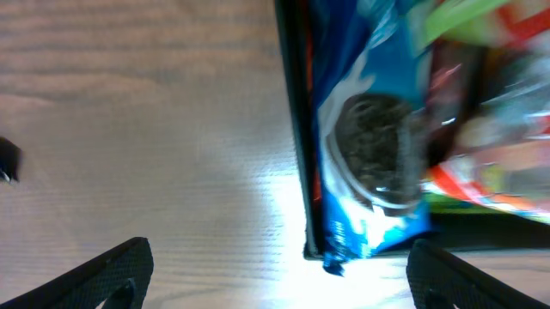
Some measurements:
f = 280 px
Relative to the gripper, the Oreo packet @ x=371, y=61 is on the right.
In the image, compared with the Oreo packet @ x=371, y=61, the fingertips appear lower.
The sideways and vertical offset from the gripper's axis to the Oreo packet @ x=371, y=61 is 0.029 m right and 0.061 m up.
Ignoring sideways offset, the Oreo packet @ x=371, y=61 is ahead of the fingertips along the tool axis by 0.016 m.
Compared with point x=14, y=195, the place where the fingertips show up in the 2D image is lower.
